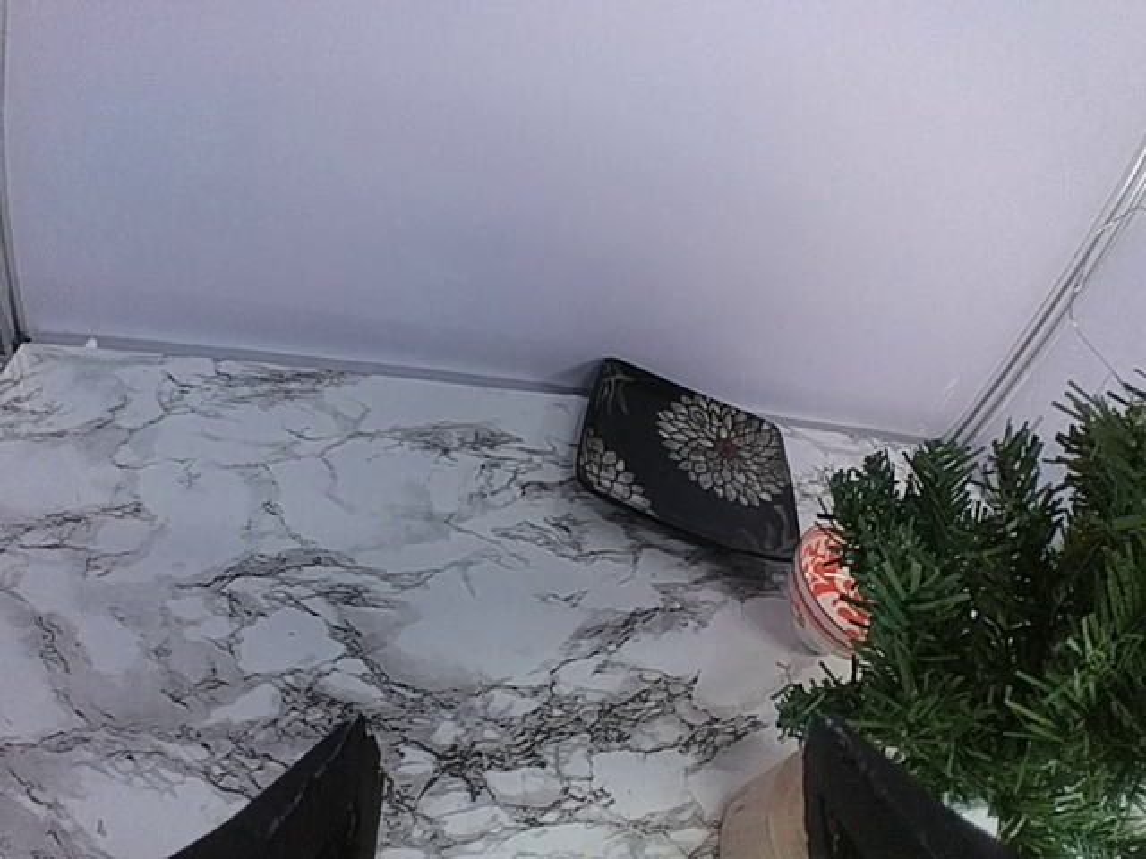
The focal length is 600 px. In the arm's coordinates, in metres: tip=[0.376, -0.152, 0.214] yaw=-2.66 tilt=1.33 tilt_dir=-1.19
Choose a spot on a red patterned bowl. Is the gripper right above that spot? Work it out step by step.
Red patterned bowl: pixel (826, 621)
Spot straight below the gripper: below the picture
Gap right in the picture ~ 0.222 m
Gap up in the picture ~ 0.165 m
Picture right, in the arm's axes = (cos(yaw), sin(yaw)) = (cos(-2.66), sin(-2.66)) = (-0.886, -0.463)
Picture up, in the arm's axes = (-sin(yaw), cos(yaw)) = (0.463, -0.886)
Move = gap right * picture right + gap up * picture up = 0.222 * (-0.886, -0.463) + 0.165 * (0.463, -0.886) = (-0.120, -0.249) m
Goal = tip + move = (0.376, -0.152) + (-0.120, -0.249) = (0.256, -0.401) m
Length of the move = sqrt((-0.120)**2 + (-0.249)**2) = 0.276 m
Lined up (within 0.02 m)? 0.276 >= 0.02, so no
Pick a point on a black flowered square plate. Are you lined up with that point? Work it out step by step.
Black flowered square plate: pixel (667, 451)
Spot straight below the gripper: below the picture
Gap right in the picture ~ 0.148 m
Gap up in the picture ~ 0.356 m
Picture right, in the arm's axes = (cos(yaw), sin(yaw)) = (cos(-2.66), sin(-2.66)) = (-0.886, -0.463)
Picture up, in the arm's axes = (-sin(yaw), cos(yaw)) = (0.463, -0.886)
Move = gap right * picture right + gap up * picture up = 0.148 * (-0.886, -0.463) + 0.356 * (0.463, -0.886) = (0.034, -0.384) m
Goal = tip + move = (0.376, -0.152) + (0.034, -0.384) = (0.410, -0.536) m
Length of the move = sqrt(0.034**2 + (-0.384)**2) = 0.386 m
Lined up (within 0.02 m)? 0.386 >= 0.02, so no
